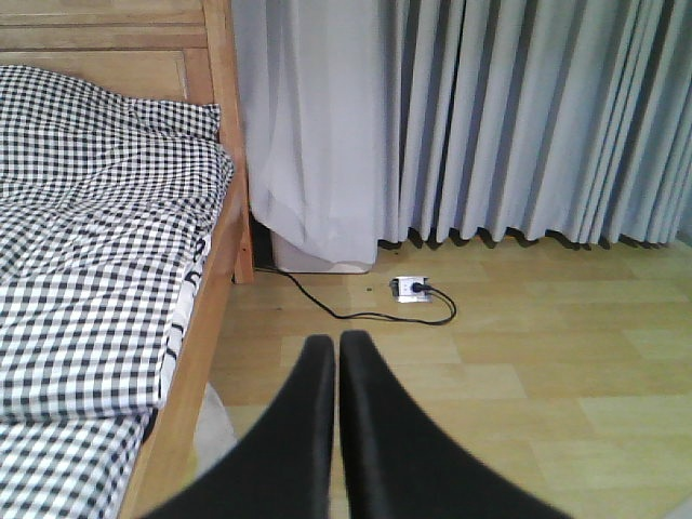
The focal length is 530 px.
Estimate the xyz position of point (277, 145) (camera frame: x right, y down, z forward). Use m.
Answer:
(-0.174, -0.278, 1.612)

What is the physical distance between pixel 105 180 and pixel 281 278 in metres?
0.74

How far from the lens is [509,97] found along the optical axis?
1.74 m

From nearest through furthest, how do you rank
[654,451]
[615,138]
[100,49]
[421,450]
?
[421,450] < [654,451] < [100,49] < [615,138]

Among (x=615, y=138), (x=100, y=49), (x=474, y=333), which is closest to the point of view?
(x=100, y=49)

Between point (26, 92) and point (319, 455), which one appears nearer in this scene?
point (319, 455)

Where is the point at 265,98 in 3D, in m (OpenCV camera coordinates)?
(-0.205, -0.409, 1.580)

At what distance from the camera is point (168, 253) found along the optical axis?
2.863ft

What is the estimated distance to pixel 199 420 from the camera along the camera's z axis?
1.27m

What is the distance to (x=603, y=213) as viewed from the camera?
1.90 metres

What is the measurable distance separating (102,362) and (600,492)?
1033 mm

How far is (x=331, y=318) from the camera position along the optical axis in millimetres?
1622

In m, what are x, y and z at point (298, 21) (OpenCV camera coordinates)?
(-0.097, -0.579, 1.438)

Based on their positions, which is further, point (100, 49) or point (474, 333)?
point (474, 333)

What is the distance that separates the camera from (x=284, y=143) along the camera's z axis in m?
1.60

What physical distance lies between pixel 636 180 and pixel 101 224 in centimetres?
172.4

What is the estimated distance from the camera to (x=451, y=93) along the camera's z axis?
1.69 m

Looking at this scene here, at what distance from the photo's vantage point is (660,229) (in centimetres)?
192.2

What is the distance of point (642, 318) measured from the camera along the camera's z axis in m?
1.64

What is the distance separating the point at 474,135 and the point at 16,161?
4.347 feet

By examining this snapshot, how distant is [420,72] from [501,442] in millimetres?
1063

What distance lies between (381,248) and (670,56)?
1093mm
